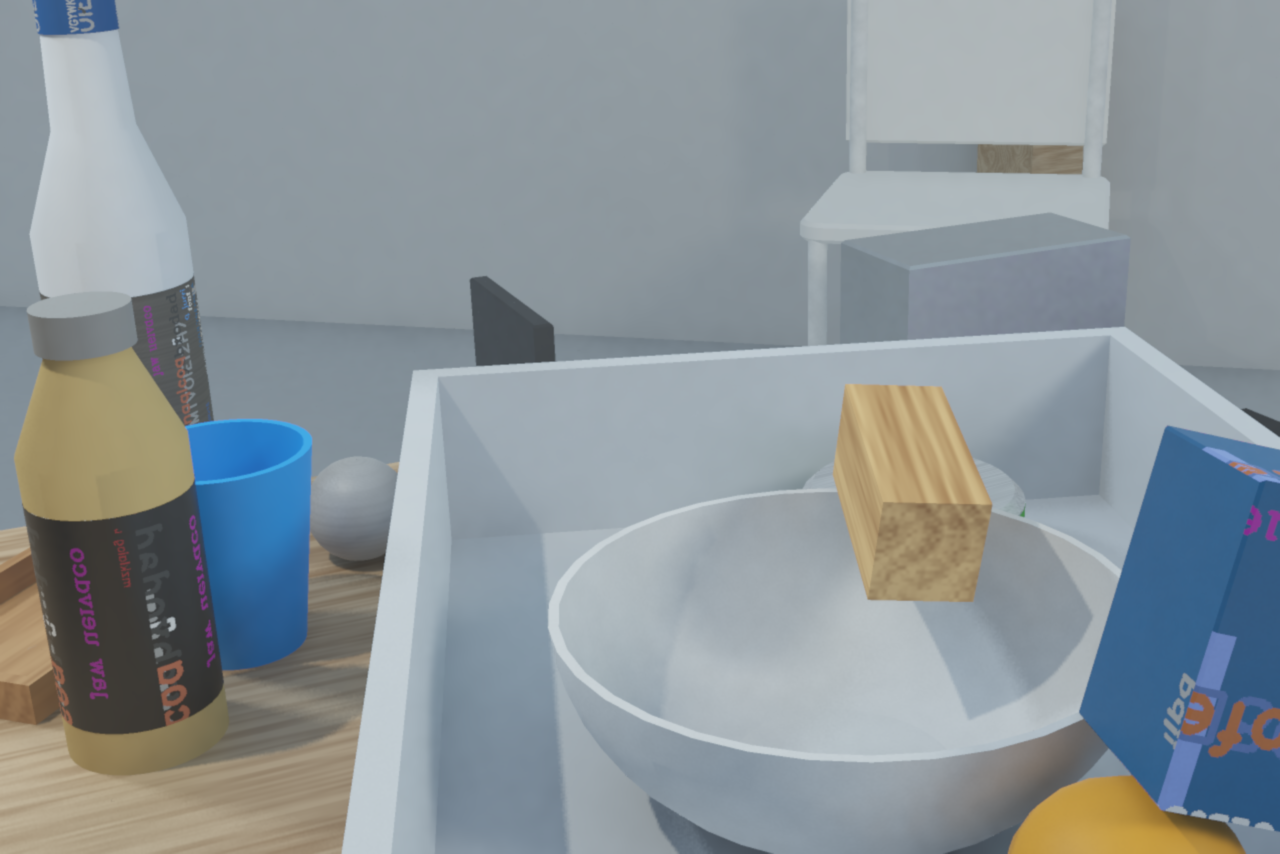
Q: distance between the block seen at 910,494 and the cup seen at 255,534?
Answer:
0.227 m
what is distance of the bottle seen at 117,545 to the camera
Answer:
0.467 m
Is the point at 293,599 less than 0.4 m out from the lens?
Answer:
no
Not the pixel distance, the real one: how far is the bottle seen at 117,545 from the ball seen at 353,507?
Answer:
0.156 m
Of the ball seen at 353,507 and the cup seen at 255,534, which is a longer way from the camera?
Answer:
the ball
